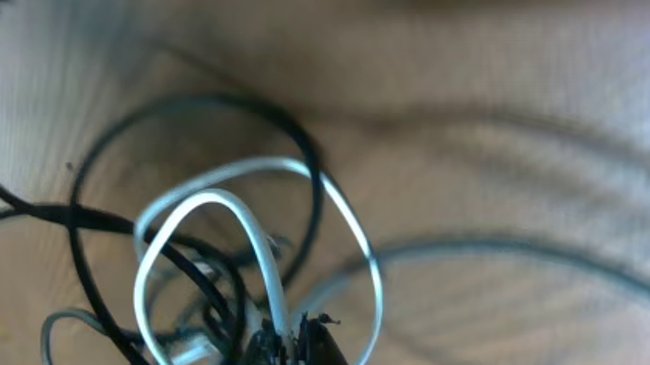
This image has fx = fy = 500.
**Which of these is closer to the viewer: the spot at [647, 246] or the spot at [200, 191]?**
The spot at [647, 246]

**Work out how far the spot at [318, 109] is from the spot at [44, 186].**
0.28m

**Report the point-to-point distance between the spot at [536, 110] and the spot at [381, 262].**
0.08m

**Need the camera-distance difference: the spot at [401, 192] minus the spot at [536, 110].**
0.04m

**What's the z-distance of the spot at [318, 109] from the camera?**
0.18m

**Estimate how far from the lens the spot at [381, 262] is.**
0.19m

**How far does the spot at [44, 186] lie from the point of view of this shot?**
0.36m

